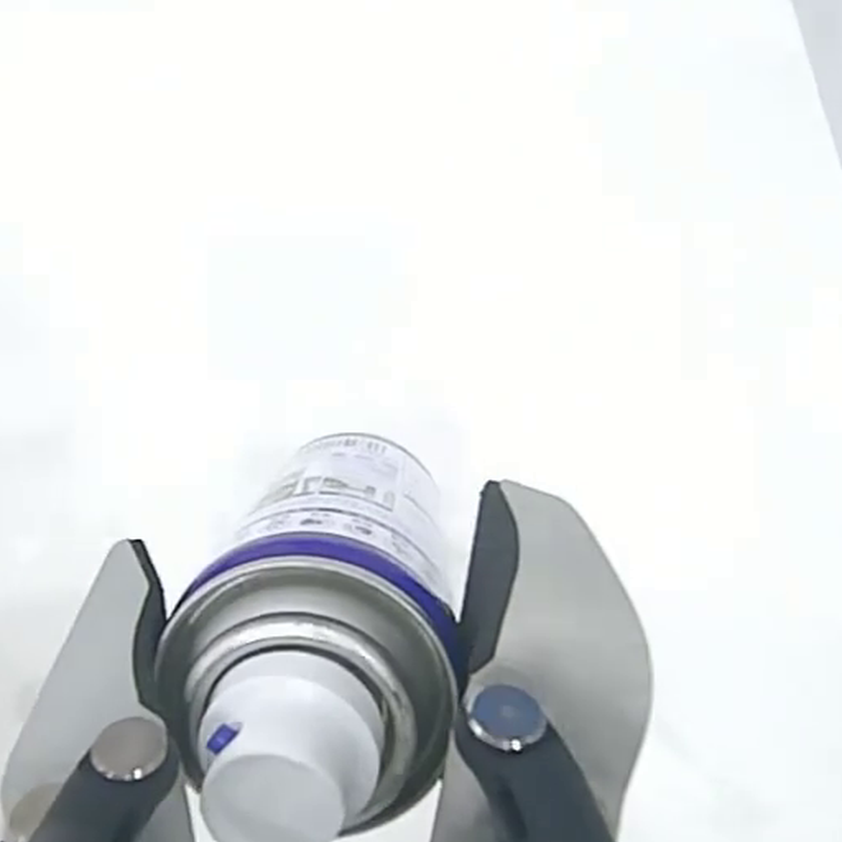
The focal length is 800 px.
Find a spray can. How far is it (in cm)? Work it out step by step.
Location: (309, 653)
Opposite edges: (159, 677), (455, 618)
Apparent span = √((455 - 159)² + (677 - 618)²) = 302 px
Real span ≈ 3.8 cm
Depth = focal length × real span / apparent span = 800 × 3.8 / 302 = 10.1 cm
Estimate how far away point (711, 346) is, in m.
0.224
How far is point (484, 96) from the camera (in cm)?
22.4
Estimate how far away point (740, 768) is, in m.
0.242
